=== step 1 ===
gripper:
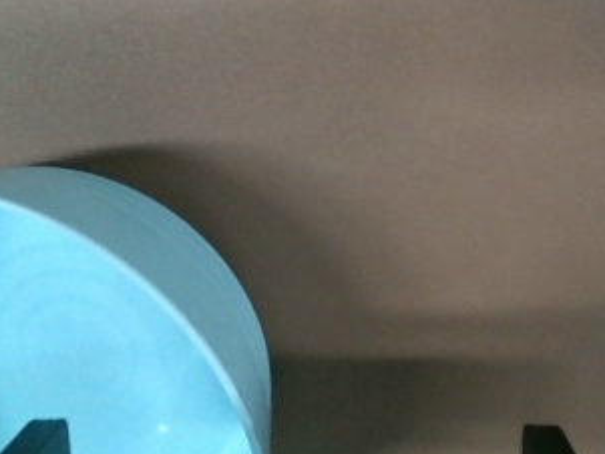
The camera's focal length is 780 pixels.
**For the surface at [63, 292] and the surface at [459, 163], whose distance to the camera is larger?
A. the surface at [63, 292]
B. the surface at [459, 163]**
A. the surface at [63, 292]

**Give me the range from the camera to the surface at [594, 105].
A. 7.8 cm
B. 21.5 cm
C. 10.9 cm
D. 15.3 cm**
D. 15.3 cm

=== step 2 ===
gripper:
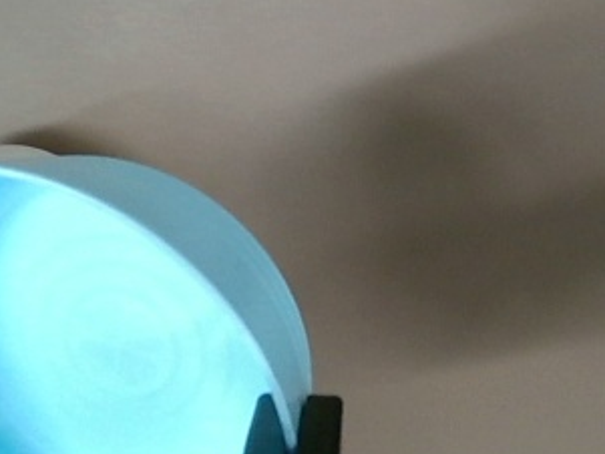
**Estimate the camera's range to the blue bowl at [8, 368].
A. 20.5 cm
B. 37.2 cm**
A. 20.5 cm

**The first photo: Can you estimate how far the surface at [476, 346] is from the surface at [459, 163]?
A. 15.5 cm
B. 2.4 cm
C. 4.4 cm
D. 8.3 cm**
C. 4.4 cm

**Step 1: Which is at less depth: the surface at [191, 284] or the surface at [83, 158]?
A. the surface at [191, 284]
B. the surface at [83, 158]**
A. the surface at [191, 284]

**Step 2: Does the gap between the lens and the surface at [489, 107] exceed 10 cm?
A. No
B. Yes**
B. Yes

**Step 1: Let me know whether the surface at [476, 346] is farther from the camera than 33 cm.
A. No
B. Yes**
A. No

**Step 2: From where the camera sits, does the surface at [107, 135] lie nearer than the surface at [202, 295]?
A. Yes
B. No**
B. No

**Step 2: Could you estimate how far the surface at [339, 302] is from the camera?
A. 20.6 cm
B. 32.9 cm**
B. 32.9 cm

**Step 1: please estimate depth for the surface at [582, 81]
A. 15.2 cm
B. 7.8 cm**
A. 15.2 cm

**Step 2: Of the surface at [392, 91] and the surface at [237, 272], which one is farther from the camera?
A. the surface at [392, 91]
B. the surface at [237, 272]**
A. the surface at [392, 91]

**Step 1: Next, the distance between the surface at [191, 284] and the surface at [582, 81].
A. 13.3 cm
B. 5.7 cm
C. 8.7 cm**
C. 8.7 cm

